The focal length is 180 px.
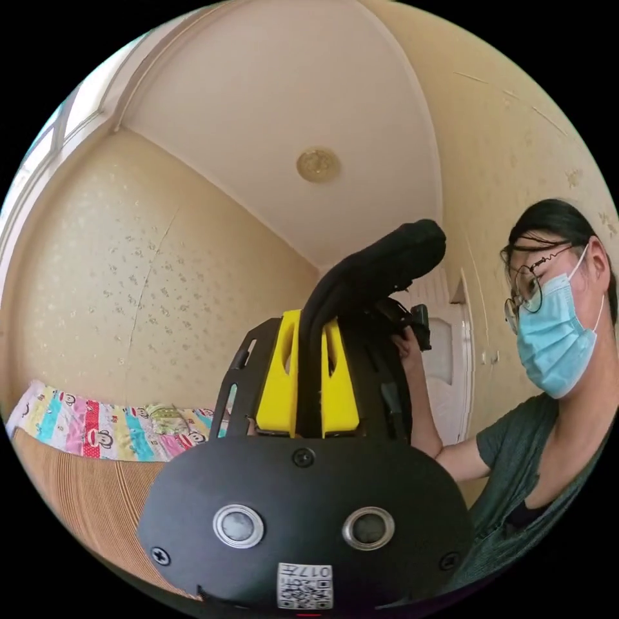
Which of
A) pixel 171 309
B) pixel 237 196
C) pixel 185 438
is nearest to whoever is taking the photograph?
pixel 185 438

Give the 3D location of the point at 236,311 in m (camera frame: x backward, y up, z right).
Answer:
(-1.972, 0.047, -0.865)

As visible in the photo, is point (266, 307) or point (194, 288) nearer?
point (194, 288)

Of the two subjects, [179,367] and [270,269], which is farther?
[270,269]

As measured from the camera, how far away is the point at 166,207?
1.245 metres

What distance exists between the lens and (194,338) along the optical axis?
154.7 centimetres

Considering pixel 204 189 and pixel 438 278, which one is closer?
pixel 204 189

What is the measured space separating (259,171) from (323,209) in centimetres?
91.6

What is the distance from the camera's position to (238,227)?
2.016 meters

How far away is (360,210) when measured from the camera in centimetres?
207.1

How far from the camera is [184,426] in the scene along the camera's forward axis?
3.430 ft

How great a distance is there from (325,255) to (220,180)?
2018 millimetres

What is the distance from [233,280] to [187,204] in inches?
40.13

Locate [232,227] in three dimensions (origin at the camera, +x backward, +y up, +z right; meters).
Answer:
(-1.935, 1.072, -0.967)

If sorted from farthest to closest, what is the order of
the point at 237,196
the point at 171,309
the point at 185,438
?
the point at 237,196, the point at 171,309, the point at 185,438

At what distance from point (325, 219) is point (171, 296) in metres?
2.057

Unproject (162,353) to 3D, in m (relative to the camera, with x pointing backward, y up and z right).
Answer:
(-1.271, -0.330, -1.336)

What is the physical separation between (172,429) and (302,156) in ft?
8.641

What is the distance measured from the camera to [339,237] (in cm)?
259.8

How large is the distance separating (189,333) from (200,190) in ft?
5.230

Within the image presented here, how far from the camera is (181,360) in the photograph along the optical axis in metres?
1.415

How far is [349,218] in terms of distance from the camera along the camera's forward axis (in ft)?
7.287

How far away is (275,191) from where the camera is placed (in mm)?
1837
